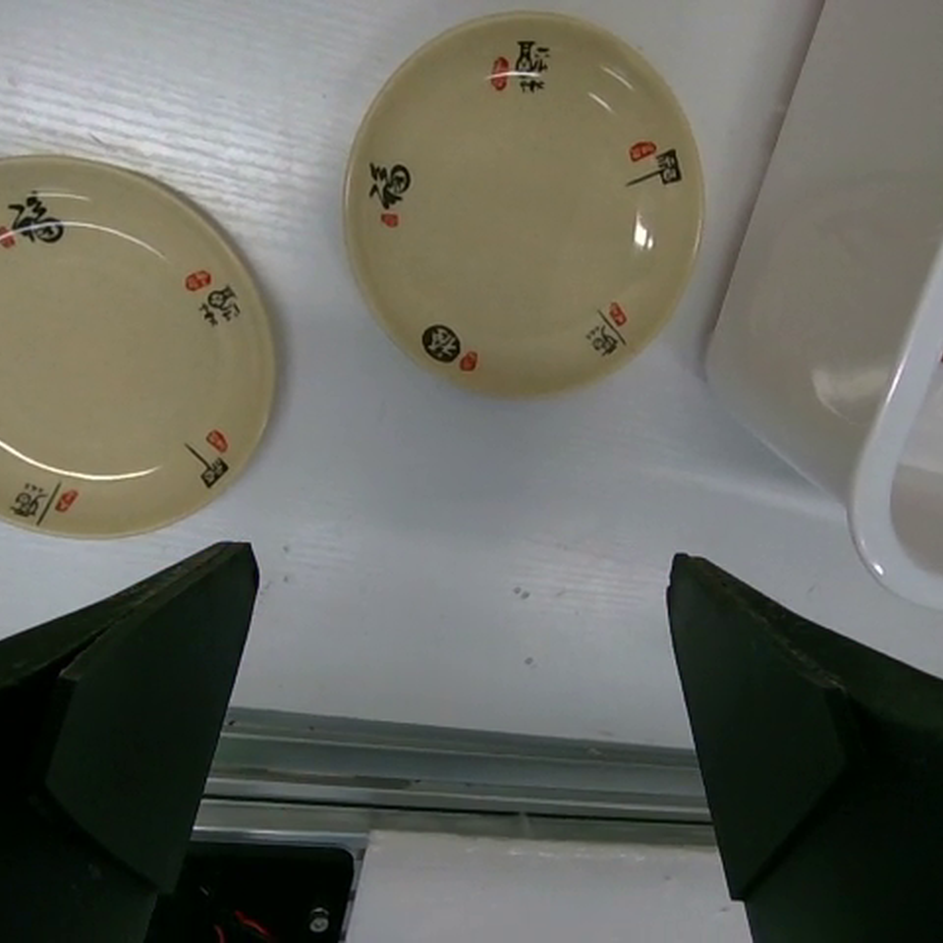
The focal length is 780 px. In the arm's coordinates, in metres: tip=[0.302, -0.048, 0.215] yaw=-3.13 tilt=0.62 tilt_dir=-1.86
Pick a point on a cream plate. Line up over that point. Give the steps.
Cream plate: pixel (69, 344)
Where the gripper would land: (379, 381)
Gap right in the image ≈ -0.126 m
Gap up in the image ≈ 0.018 m
Image right, in the arm's axes = (cos(yaw), sin(yaw)) = (cos(-3.13), sin(-3.13)) = (-1.000, -0.012)
Image up, in the arm's axes = (-sin(yaw), cos(yaw)) = (0.012, -1.000)
Move = gap right × image right + gap up × image up = -0.126 × (-1.000, -0.012) + 0.018 × (0.012, -1.000) = (0.126, -0.016) m
New position = tip + move = (0.302, -0.048) + (0.126, -0.016) = (0.428, -0.064) m
Length of the move = √(0.126² + (-0.016)²) = 0.127 m
Lined up before moving (within 0.02 m)? 0.127 ≥ 0.02, so no
